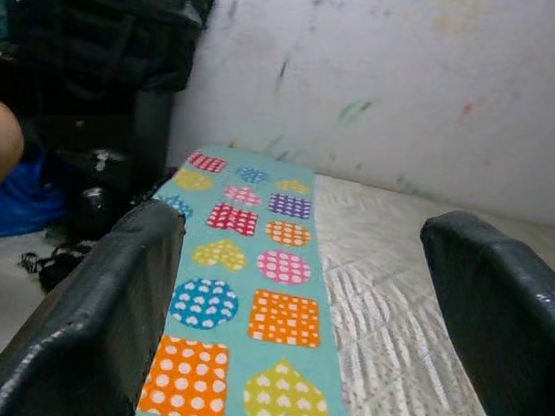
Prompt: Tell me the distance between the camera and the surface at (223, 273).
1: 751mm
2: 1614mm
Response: 1

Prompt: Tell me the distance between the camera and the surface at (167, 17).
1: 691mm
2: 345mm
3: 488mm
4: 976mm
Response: 4

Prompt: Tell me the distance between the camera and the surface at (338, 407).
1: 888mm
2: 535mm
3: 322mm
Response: 2

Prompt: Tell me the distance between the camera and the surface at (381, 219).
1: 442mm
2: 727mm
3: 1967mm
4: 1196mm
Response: 4

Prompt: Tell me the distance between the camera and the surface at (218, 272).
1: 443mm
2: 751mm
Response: 2

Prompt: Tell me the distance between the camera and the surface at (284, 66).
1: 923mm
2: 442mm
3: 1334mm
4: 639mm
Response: 3

